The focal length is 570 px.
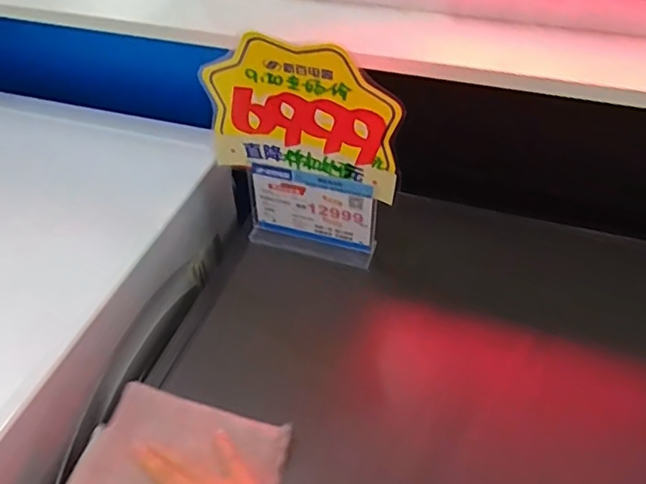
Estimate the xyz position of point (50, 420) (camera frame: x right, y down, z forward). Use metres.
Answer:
(-0.251, 0.165, 0.522)

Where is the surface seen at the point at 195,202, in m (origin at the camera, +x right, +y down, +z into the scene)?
(-0.162, -0.050, 0.720)

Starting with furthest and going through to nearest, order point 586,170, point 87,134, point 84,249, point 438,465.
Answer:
1. point 84,249
2. point 87,134
3. point 586,170
4. point 438,465

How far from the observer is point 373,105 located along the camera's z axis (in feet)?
1.706

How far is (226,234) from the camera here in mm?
832

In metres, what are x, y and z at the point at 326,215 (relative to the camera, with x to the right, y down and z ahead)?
(0.004, -0.030, 0.644)

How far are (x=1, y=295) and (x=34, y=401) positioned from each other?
78.5 cm

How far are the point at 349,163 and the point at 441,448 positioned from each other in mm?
287

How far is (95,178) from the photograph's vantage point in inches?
46.52

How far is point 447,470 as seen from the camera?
0.479m

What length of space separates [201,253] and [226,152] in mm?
193

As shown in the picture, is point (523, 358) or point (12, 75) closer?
point (523, 358)

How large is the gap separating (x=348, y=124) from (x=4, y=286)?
93.7 centimetres

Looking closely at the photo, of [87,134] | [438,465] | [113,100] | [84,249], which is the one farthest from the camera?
[113,100]

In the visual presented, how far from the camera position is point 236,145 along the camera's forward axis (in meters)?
0.621

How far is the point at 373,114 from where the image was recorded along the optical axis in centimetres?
53.2

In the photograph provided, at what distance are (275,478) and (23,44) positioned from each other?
1.028 meters

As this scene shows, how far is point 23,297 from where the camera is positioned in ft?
3.925

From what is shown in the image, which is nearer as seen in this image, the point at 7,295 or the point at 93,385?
the point at 93,385

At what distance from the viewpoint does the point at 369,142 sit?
55.6 cm

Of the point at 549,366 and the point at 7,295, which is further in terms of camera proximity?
the point at 7,295

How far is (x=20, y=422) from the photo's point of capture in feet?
1.613

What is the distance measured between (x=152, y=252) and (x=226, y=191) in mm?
183
